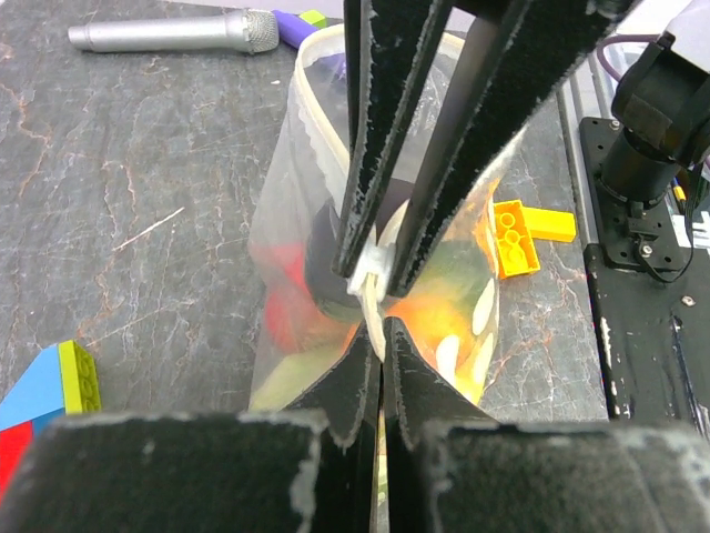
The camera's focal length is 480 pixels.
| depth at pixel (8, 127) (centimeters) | 51.1 |
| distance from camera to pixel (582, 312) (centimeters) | 38.8 |
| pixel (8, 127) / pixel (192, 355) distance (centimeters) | 34.0 |
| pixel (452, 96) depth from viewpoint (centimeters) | 9.5 |
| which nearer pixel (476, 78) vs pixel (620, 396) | pixel (476, 78) |
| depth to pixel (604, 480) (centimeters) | 3.0 |
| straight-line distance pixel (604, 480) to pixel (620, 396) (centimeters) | 37.6 |
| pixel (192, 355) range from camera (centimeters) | 37.0 |
